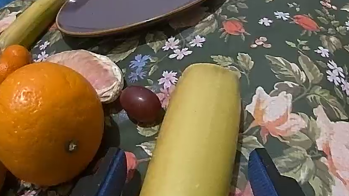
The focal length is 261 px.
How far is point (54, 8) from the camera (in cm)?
26.6
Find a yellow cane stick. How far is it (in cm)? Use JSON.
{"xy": [189, 174], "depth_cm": 9.4}
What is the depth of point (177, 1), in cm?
22.7
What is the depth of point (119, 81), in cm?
16.0
